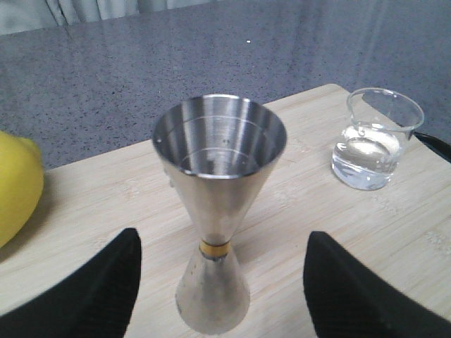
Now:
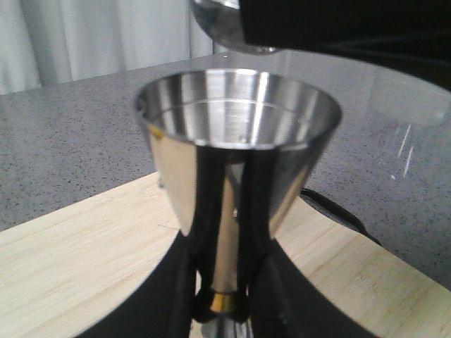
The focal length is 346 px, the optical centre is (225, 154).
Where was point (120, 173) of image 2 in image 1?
hidden
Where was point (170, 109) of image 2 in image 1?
moved
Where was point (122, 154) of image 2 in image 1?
[224, 85]
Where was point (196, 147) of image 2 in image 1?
moved
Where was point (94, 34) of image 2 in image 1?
out of view
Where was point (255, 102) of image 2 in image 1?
moved
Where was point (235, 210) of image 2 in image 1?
moved
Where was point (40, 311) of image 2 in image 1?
[174, 219]
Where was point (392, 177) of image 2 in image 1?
out of view
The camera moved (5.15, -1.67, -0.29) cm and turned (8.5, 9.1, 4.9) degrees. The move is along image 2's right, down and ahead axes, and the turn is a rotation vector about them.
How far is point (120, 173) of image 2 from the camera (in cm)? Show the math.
In image 1: hidden, so can't triangulate
Estimated depth ≈ 37.7 cm
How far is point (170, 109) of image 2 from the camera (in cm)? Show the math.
In image 1: it moved, so can't triangulate
Estimated depth ≈ 9.2 cm
